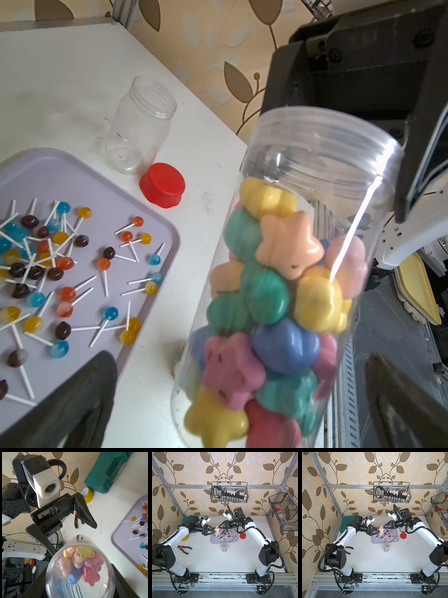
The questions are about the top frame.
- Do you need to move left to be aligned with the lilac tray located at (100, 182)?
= Yes.
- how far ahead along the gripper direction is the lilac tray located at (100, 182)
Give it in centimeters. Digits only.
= 29.3
